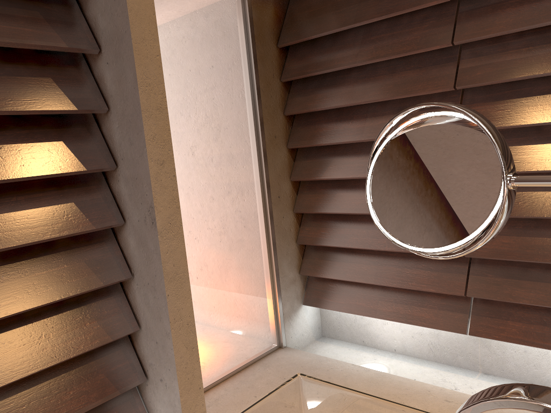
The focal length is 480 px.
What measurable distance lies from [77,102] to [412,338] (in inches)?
81.4

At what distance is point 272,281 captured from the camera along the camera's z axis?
2722 millimetres

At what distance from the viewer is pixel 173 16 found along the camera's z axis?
2.20m

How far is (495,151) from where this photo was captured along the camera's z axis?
1.70 ft

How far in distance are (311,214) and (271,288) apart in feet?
1.63

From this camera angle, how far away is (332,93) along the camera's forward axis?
2.55 m

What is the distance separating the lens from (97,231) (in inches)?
64.7

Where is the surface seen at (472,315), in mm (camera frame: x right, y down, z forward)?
(928, 514, 2251)

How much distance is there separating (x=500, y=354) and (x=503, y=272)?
47 cm

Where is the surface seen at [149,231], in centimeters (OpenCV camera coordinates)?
(-41, 8, 154)

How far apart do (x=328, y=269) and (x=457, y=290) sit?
29.2 inches

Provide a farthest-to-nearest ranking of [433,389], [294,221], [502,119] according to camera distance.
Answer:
[294,221], [433,389], [502,119]

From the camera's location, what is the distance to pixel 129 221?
5.29 feet

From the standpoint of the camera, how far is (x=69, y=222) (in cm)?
149

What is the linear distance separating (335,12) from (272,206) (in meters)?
1.08

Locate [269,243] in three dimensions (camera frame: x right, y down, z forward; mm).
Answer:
(-35, 211, 2698)

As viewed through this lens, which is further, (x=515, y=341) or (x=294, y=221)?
(x=294, y=221)

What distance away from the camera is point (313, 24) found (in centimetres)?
255

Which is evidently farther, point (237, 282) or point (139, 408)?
point (237, 282)

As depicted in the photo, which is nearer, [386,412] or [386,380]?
[386,412]

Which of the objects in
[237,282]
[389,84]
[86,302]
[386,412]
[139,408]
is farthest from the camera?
[237,282]

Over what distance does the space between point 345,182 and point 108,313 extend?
1.48 metres

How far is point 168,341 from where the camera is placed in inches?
62.0
